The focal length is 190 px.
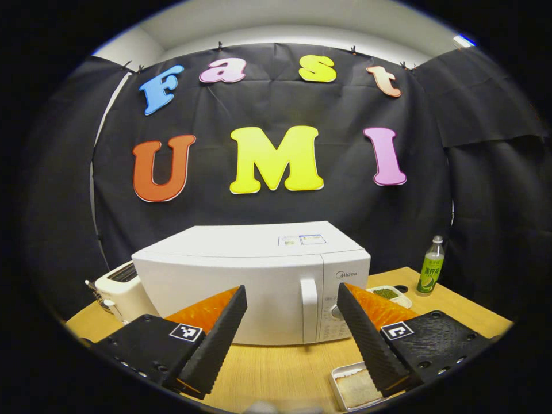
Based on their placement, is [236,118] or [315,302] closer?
[315,302]

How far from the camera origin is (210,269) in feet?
0.751

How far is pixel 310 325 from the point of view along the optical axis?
0.762 feet

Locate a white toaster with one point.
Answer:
(121, 291)

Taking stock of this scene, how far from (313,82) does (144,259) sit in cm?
92.7

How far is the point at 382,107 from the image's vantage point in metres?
0.642

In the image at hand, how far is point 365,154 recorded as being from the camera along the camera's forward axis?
0.650m

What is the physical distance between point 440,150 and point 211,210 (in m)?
1.090

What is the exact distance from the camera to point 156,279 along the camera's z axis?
0.771 ft

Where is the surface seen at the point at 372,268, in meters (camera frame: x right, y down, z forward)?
(0.396, 0.290, 0.646)

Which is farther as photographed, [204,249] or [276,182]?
[276,182]

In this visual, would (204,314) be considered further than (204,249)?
No

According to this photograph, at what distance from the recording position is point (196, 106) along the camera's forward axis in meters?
0.623

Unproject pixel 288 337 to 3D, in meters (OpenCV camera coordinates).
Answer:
(0.015, 0.261, 0.248)

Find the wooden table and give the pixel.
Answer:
[284,368]

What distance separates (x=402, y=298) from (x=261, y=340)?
379 mm

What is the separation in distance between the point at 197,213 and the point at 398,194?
80.1 cm

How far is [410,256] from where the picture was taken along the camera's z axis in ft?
2.106

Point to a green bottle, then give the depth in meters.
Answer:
(430, 266), 0.322 meters

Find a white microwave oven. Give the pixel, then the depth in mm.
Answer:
[250,281], 229 mm

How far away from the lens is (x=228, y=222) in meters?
0.648
